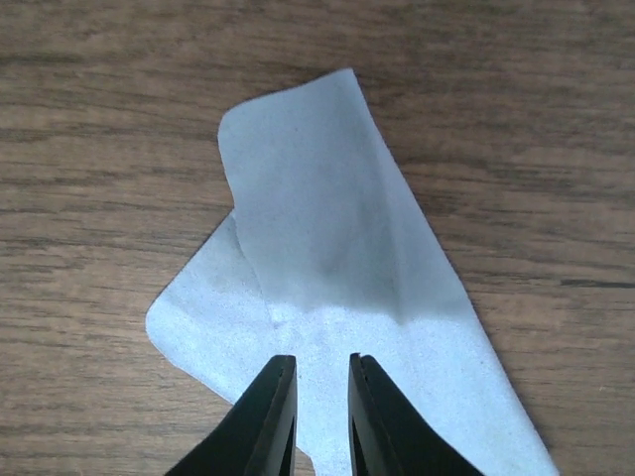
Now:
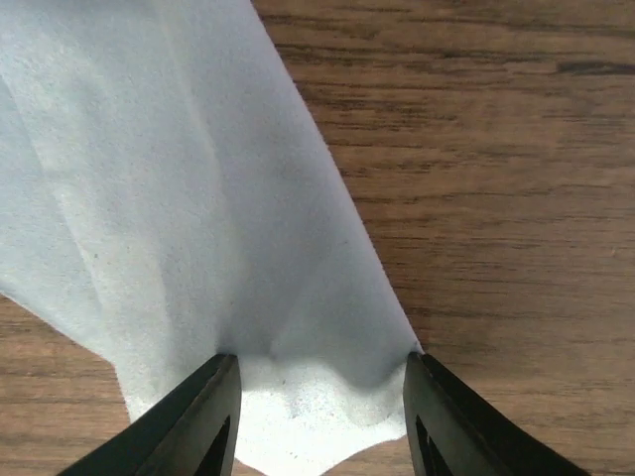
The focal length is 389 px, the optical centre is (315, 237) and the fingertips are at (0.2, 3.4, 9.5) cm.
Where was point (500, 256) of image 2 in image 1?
[523, 389]
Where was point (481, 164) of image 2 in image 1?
[512, 334]
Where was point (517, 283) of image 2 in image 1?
[535, 406]
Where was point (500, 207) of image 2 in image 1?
[524, 360]
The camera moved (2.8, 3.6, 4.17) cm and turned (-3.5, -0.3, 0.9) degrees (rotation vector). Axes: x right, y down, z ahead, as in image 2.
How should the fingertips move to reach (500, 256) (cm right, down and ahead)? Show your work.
Match in image 1: (523, 389)
Lens distortion: small
Without the rotation = (523, 389) rotated by (3.5, 0.3, -0.9) degrees = (523, 359)
Disparity in y = 359 - 256 = 103 px
Pixels from centre = 359 - 237 = 122 px
Depth = (focal length * move down - pixels from centre * move ahead) / disparity = (389 * 3.6 - 122 * 4.17) / 103 = (1400.4 - 508.74) / 103 = 891.66 / 103 = 8.7 cm
Right of the camera = (x - centre x) * depth / focal length = (500 - 315) * 8.7 / 389 = 4.1 cm
Down from the camera = (y - centre y) * depth / focal length = (256 - 237) * 8.7 / 389 = 0.4 cm
Offset = (right, down, depth) - fingertips = (4.1, 0.4, 8.7) - (0.2, 3.4, 9.5) = (3.9, -3.0, -0.8) cm
Would closing now pinch that exact spot? no
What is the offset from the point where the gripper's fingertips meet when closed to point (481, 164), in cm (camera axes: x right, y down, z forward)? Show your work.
Match in image 1: (512, 334)
Lens distortion: small
Without the rotation = (512, 334) rotated by (3.5, 0.3, -0.9) degrees = (513, 306)
Disparity in y = 306 - 164 = 142 px
Pixels from centre = 306 - 237 = 69 px
Depth = (focal length * move down - pixels from centre * move ahead) / disparity = (389 * 3.6 - 69 * 4.17) / 142 = (1400.4 - 287.73) / 142 = 1112.67 / 142 = 7.8 cm
Right of the camera = (x - centre x) * depth / focal length = (481 - 315) * 7.8 / 389 = 3.3 cm
Down from the camera = (y - centre y) * depth / focal length = (164 - 237) * 7.8 / 389 = -1.5 cm
Offset = (right, down, depth) - fingertips = (3.3, -1.5, 7.8) - (0.2, 3.4, 9.5) = (3.1, -4.9, -1.7) cm
Would closing now pinch that exact spot? no
